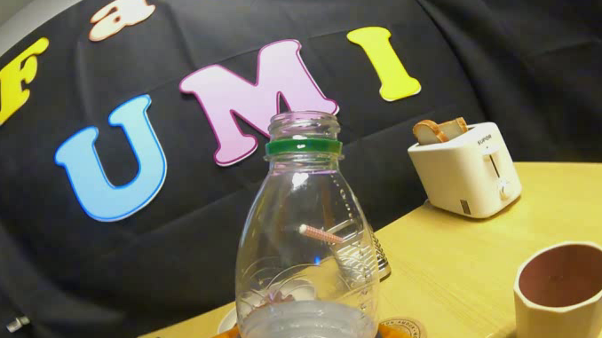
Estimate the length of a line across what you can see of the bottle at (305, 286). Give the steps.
Physical size: about 5.6 cm
Edges: (235, 283), (377, 290)
Apparent size = sqrt((377 - 235)^2 + (290 - 283)^2) = 142 px
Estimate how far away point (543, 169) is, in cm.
51.2
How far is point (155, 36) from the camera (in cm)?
59.6
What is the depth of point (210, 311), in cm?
61.4
